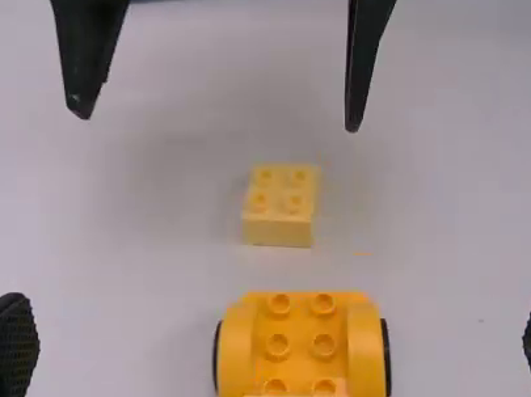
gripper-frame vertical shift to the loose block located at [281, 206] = down: 59mm
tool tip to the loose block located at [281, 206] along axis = 125mm
